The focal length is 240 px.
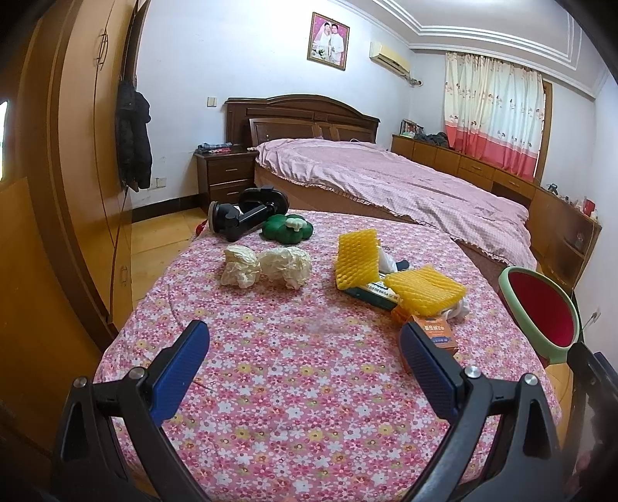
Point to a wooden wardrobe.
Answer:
[58, 192]

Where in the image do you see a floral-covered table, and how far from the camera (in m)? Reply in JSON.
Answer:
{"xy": [293, 386], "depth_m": 0.196}

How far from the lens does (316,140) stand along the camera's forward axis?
2120 millimetres

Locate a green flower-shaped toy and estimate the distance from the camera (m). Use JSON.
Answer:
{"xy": [287, 228], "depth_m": 0.420}

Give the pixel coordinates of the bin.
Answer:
(541, 309)

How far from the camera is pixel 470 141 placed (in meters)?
2.43

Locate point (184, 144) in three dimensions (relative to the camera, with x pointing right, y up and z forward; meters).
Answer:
(-1.024, 0.932, 1.652)

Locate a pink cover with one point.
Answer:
(386,181)

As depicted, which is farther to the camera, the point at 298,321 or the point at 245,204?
the point at 245,204

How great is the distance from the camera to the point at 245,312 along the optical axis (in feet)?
0.90

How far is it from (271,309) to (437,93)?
404.7 cm

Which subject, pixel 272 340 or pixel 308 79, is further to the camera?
pixel 308 79

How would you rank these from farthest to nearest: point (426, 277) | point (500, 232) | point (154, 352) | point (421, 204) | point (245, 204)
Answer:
point (421, 204)
point (500, 232)
point (245, 204)
point (426, 277)
point (154, 352)

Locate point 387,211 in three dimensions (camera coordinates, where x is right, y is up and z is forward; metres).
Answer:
(0.363, 0.198, 1.006)

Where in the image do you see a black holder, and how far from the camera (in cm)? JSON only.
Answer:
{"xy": [247, 214], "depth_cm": 42.6}

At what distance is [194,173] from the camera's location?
72.26 inches

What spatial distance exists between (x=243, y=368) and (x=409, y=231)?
1.552ft

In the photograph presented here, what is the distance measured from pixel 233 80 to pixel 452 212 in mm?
1993

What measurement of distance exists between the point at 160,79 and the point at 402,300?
2.16 m

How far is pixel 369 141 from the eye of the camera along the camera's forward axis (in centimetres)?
282.1

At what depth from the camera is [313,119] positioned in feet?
7.37

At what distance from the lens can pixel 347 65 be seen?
214.2cm

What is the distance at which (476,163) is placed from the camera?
2.34m
